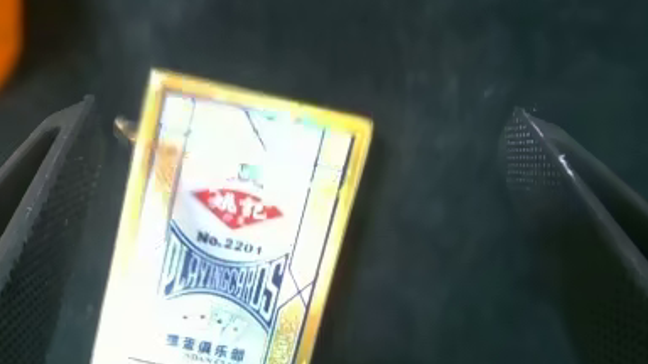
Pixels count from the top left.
The surface at <147, 42> sits 0.154 m from the camera.
The camera is separated from the surface at <591, 310> by 0.102 m.
As the crow flies, the surface at <75, 123> to the surface at <147, 42> is 0.061 m.
Of the surface at <75, 123> and the surface at <188, 118>, the one farther from the camera is the surface at <188, 118>.
Going straight from the surface at <591, 310> to the surface at <500, 282> covers 0.079 m.
Judging by eye, the surface at <500, 282> is 0.179 m from the camera.
The depth of the surface at <334, 280> is 0.175 m.
